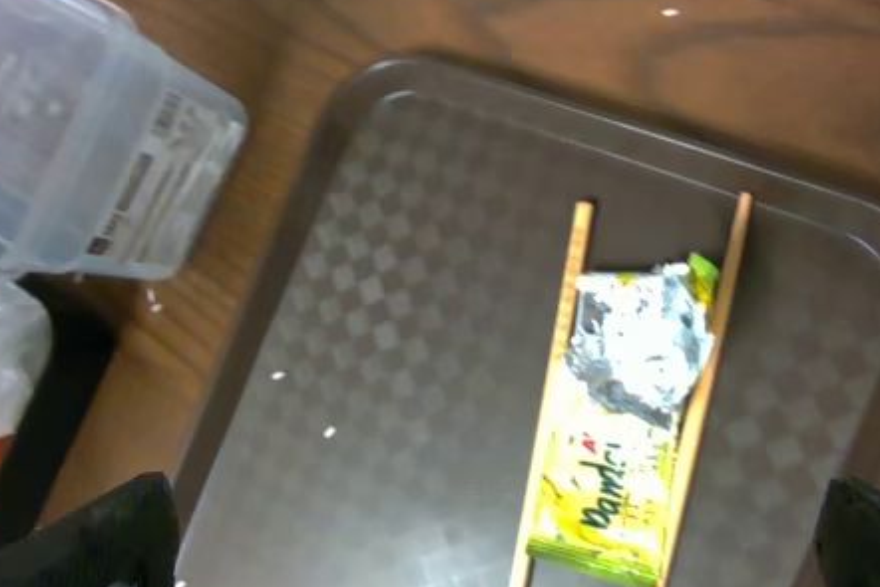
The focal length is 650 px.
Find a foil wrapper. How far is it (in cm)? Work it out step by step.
Position in the image: (642, 343)
Edge pixels: (629, 413), (651, 274)
Apparent size = √((651 - 629)² + (413 - 274)²) = 141 px
Real size ≈ 6.0 cm
Distance from the camera = focal length × real size / apparent size = 650 × 6.0 / 141 = 27.7 cm
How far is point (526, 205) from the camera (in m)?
0.309
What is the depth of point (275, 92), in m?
0.361
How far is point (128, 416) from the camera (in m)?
0.368
